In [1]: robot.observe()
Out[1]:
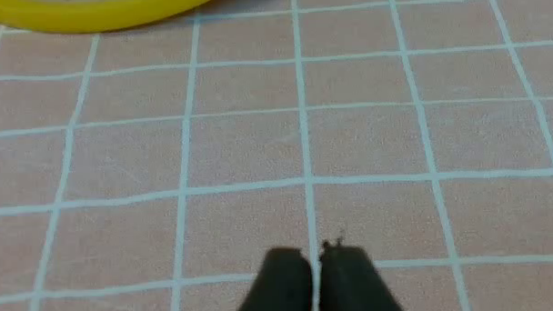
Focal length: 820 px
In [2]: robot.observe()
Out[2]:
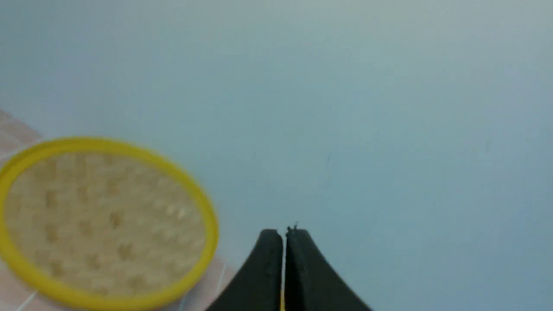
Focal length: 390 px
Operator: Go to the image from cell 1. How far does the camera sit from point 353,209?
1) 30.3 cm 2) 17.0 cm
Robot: 1
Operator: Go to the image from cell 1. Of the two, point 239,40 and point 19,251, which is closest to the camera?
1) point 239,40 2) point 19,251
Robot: 2
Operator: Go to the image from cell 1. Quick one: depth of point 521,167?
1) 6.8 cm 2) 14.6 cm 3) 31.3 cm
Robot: 3
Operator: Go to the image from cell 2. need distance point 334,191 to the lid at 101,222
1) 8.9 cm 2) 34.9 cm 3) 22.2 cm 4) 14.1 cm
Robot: 2
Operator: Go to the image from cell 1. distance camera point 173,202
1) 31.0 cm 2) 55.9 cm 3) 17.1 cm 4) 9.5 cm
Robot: 1
